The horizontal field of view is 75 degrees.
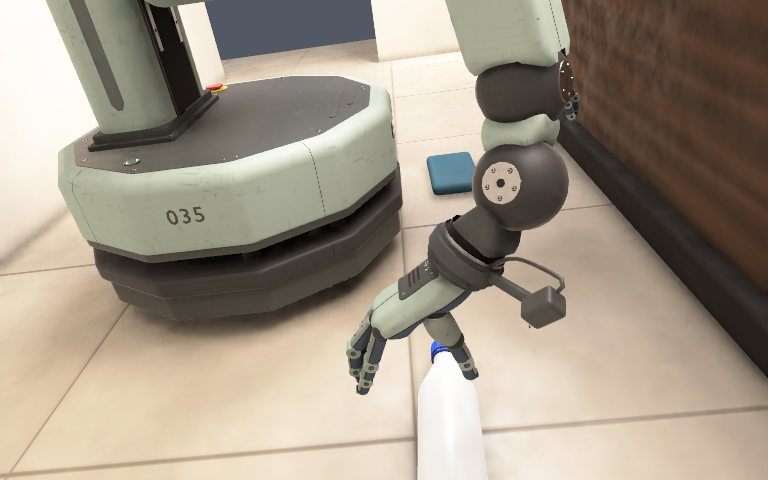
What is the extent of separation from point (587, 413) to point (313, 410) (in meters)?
0.30

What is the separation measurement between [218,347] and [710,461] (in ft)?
1.90

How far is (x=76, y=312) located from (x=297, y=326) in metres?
0.39

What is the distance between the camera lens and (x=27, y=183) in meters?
1.10

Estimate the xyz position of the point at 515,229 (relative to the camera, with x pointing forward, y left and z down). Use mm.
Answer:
(378, -98, -8)

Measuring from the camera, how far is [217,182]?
591 millimetres

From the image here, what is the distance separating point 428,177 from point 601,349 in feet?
1.92

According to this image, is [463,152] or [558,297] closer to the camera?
[558,297]

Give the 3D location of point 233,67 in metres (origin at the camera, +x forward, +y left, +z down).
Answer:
(2.618, 0.781, -0.895)

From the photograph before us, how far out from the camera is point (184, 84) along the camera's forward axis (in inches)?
31.07

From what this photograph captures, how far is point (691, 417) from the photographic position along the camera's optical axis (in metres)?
0.51

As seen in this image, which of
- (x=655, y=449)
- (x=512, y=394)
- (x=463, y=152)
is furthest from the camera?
(x=463, y=152)

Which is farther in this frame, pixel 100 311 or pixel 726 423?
pixel 100 311

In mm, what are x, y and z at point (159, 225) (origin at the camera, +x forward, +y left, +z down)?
(616, 274, -18)

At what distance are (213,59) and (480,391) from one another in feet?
7.17

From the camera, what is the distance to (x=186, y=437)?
1.861 feet

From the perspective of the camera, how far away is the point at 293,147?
2.057 feet

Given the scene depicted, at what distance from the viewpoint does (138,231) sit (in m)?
0.62

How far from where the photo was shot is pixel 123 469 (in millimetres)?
541

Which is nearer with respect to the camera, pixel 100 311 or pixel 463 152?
pixel 100 311

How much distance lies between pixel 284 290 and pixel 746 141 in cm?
58.1

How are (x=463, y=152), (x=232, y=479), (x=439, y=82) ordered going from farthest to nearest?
(x=439, y=82), (x=463, y=152), (x=232, y=479)

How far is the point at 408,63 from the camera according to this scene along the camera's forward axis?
2.13 m
